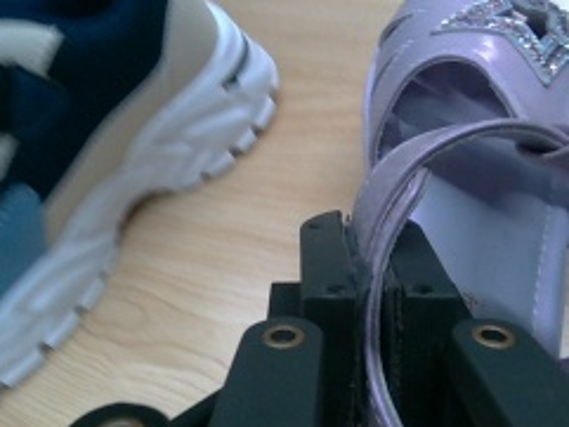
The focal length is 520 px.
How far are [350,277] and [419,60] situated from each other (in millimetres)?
68

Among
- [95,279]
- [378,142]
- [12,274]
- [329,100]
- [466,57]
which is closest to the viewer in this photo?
[466,57]

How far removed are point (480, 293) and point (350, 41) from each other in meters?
0.180

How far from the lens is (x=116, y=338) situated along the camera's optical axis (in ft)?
0.632

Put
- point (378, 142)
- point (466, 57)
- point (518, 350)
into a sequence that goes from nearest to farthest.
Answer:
point (518, 350) → point (466, 57) → point (378, 142)

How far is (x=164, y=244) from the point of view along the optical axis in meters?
0.213

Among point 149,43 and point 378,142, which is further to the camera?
point 149,43

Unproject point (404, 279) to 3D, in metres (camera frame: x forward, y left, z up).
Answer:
(0.080, -0.019, -0.010)

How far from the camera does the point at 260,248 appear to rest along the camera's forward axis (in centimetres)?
20.0

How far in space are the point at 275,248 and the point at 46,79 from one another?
0.096 m

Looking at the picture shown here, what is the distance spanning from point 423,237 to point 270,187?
126 mm

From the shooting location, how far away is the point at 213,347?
7.11 inches

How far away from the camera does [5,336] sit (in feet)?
0.601

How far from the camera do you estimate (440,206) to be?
12.6 centimetres

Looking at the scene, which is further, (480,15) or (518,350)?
(480,15)

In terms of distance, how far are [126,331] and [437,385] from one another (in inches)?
5.69

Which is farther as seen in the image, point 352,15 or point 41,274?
point 352,15

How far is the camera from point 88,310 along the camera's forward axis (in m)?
0.203

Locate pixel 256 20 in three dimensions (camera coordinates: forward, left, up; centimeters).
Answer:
(29.6, 1.6, 11.1)

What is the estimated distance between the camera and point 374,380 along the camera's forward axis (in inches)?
3.13

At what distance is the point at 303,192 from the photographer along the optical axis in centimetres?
21.2

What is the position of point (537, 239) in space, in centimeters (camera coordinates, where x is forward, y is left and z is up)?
(11.7, -6.0, -0.6)

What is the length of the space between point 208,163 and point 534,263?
14.3 cm
